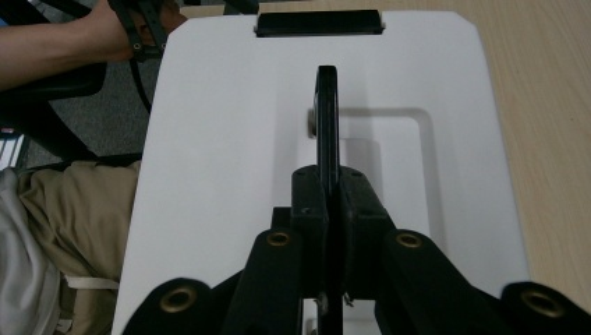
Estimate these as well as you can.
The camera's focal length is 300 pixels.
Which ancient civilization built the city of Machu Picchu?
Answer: The Inca civilization
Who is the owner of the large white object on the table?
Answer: The photo does not show who owns the white object, so this cannot be determined.
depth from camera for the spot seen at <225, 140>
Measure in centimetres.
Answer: 14.1 cm
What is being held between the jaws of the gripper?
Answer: A thin, dark, flat object
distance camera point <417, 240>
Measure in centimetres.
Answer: 7.0 cm
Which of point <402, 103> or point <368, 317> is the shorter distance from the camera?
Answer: Point <368, 317>
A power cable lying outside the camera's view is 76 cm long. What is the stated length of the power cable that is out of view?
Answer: The power cable is stated to be 76 cm long.
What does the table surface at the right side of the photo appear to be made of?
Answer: Wood or a wood-look material
